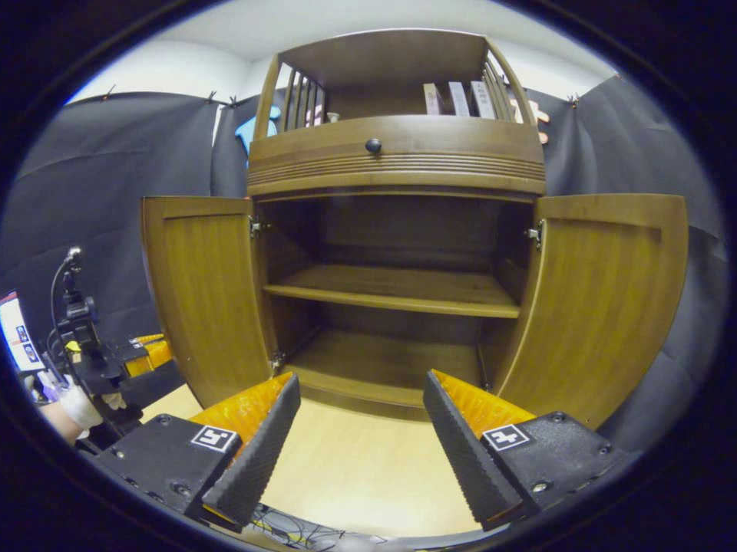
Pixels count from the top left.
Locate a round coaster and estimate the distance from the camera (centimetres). Not in this picture
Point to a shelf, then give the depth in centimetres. (395, 290), 51cm
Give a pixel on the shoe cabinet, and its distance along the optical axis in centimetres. (395, 165), 35cm
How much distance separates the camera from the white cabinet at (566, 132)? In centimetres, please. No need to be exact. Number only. Not found
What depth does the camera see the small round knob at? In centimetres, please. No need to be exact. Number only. 34
